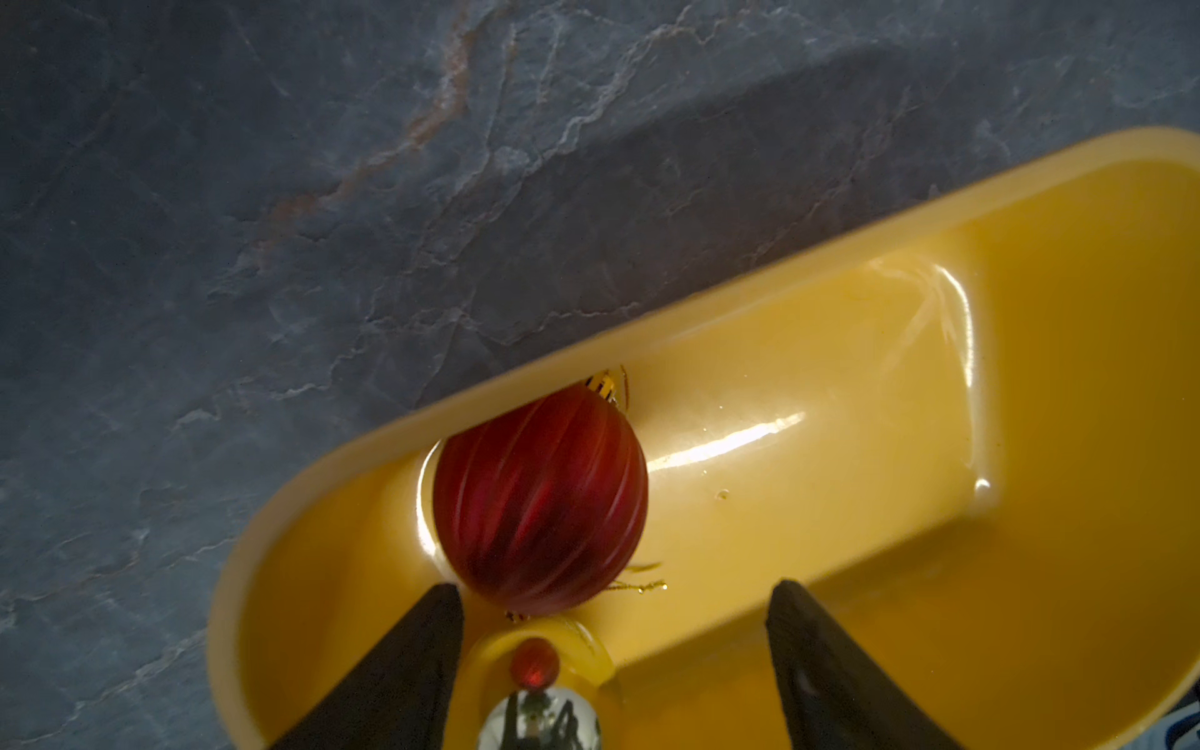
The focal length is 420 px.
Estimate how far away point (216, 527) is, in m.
0.139
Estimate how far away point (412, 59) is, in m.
0.117
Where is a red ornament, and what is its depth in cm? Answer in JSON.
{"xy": [535, 657], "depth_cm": 12.8}
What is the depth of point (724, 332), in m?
0.146
